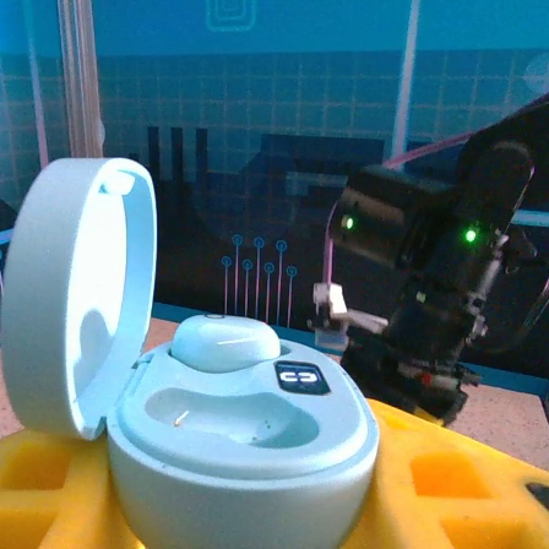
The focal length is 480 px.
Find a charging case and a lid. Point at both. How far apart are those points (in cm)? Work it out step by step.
Charging case: at (277, 439), depth ≈ 6.7 cm
Lid: at (54, 382), depth ≈ 5.6 cm
Offset across the image ≈ 2.9 cm
Depth offset = 6.7 − 5.6 = 1.1 cm
Straight-line distance = √(offset across the image² + depth offset²) = √(2.9² + 1.1²) = 3.1 cm
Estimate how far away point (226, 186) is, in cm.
73.7
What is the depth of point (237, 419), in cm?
7.1
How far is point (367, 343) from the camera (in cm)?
34.7
